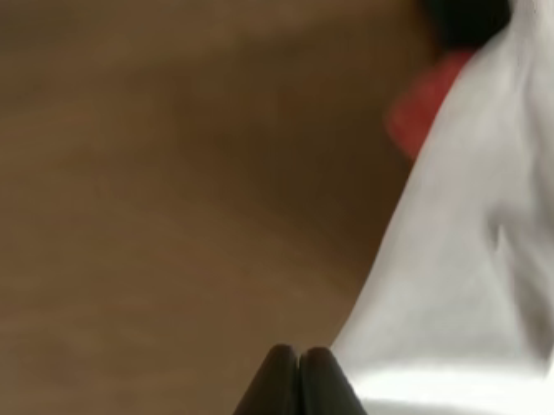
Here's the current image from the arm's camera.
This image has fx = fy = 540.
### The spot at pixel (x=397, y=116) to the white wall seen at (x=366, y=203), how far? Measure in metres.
There isn't a white wall in this view.

